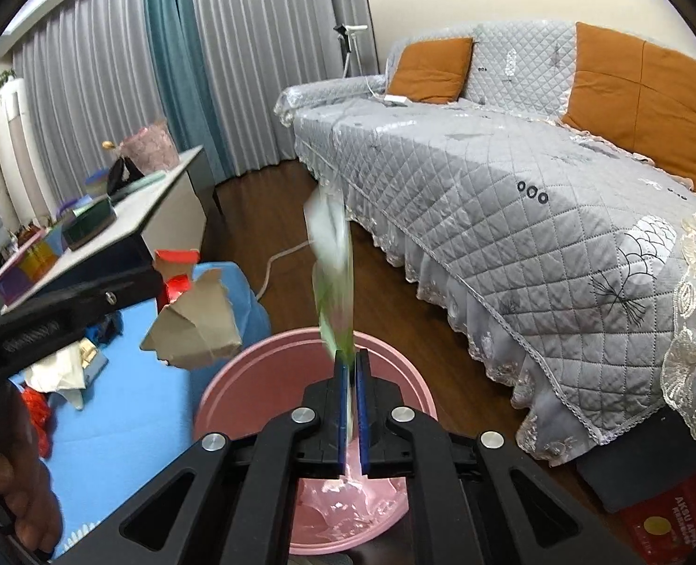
[request] Determine whether point column 495, row 76 or point column 443, row 298 is closer to the camera.
[reply] Point column 443, row 298
[request] Is point column 114, row 262 farther from the camera than point column 348, row 131, or is it the other way around?
[reply] Point column 348, row 131
[request] distance from camera to point column 375, row 203? In cm, please.
[reply] 75.1 cm
[request] Point column 277, row 302 further away than point column 282, row 115?
[reply] No
[request] How far would I have to move to get from point column 282, row 115 to point column 348, row 131 in a straight line? In cm, please.
[reply] 103.9 cm
[request] Measure point column 277, row 302 to point column 114, row 262, straight line. In cm, please.
[reply] 50.2 cm
